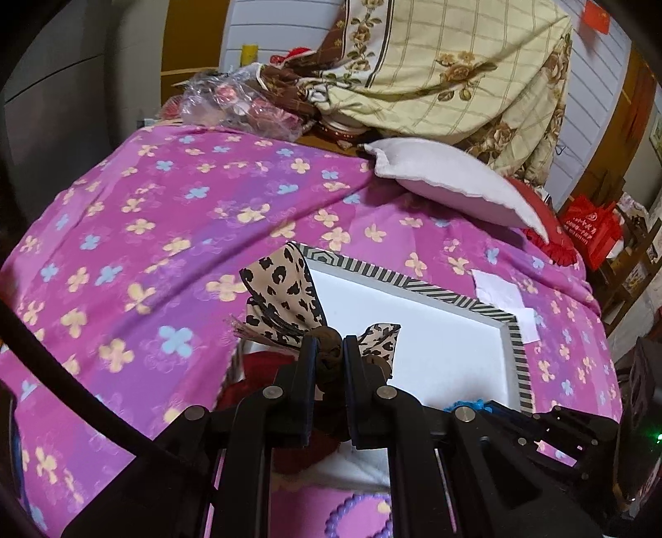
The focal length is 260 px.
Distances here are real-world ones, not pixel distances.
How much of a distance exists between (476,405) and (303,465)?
0.474 feet

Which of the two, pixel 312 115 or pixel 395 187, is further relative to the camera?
pixel 312 115

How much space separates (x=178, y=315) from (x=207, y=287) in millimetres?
47

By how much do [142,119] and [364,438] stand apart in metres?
1.65

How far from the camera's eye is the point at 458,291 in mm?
351

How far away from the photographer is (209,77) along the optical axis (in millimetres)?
507

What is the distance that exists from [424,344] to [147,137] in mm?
697

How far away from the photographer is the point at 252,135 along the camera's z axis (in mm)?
551

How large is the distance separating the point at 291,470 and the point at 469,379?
0.22 metres

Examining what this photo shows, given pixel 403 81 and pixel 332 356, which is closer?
pixel 332 356

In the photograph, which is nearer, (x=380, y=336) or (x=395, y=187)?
(x=380, y=336)

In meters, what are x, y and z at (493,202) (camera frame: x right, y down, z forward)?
(0.296, -0.137, 0.383)

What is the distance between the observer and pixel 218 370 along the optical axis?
0.21 metres

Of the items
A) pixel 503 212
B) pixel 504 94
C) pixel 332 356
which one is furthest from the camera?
pixel 504 94

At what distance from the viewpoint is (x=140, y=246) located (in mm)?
272

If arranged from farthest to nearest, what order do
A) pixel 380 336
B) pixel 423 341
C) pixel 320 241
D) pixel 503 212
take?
pixel 503 212, pixel 320 241, pixel 423 341, pixel 380 336

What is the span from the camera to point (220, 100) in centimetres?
57.3

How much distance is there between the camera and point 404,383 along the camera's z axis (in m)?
0.24

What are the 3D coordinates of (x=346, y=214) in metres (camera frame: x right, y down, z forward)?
(0.024, -0.101, 0.396)

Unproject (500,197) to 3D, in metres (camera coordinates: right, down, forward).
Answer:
(0.320, -0.152, 0.386)

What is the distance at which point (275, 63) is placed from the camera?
0.69 meters

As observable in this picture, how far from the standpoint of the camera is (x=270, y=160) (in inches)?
18.39

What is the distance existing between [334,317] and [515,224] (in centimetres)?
45.1
